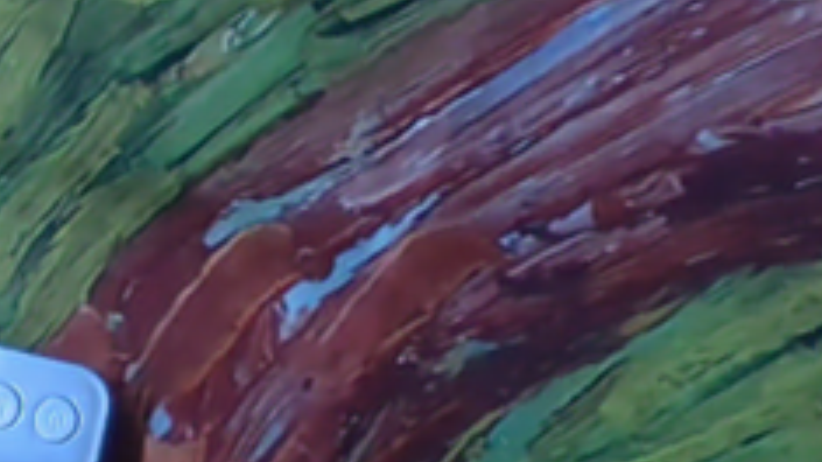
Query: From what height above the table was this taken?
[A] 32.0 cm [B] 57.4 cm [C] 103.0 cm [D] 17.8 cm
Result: [A]
